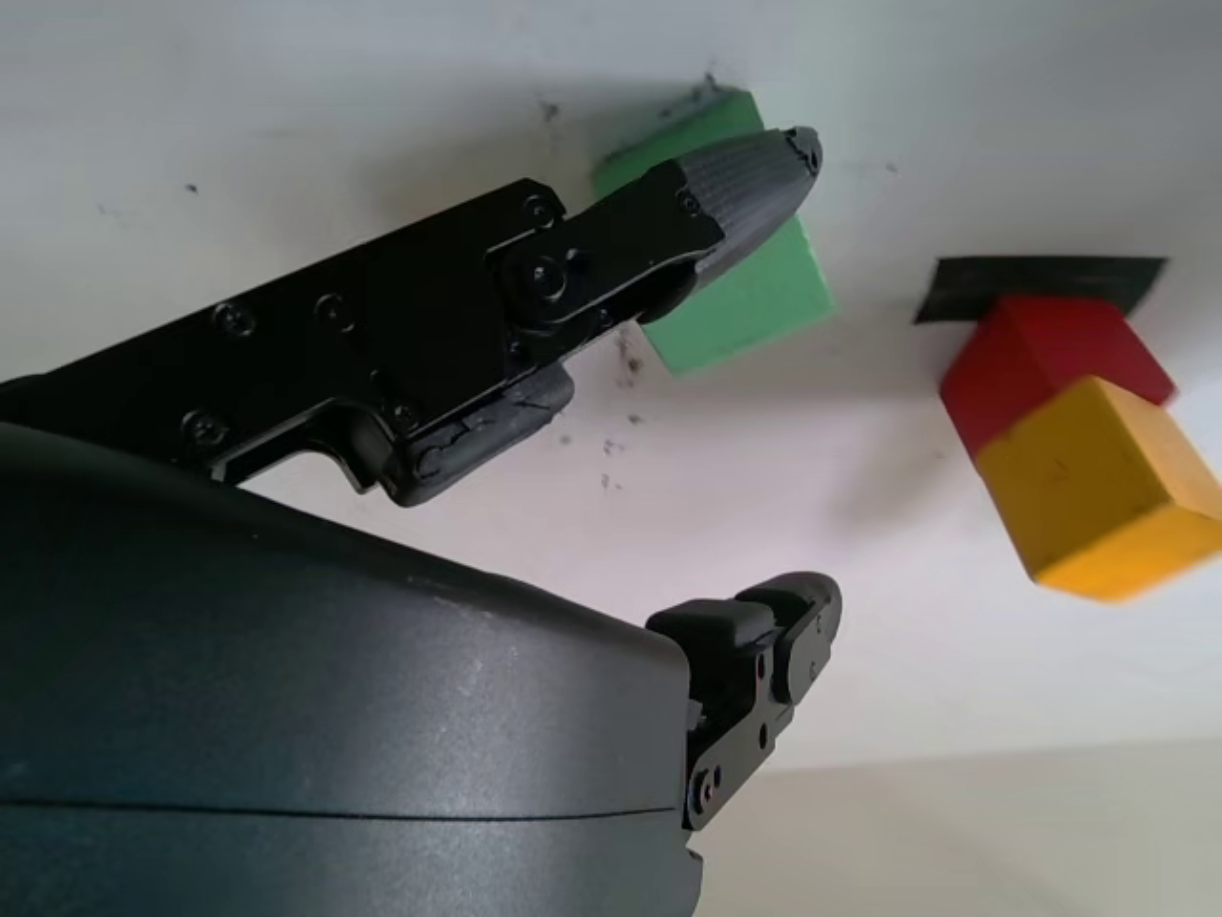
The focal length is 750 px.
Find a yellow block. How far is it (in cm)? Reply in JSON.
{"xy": [1110, 501], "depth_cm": 21.6}
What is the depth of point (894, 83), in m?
0.20
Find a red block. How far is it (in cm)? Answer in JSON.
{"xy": [1033, 344], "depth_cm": 24.6}
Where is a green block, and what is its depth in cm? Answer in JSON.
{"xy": [774, 295], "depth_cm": 19.9}
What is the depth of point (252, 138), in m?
0.20
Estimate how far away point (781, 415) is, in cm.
31.2
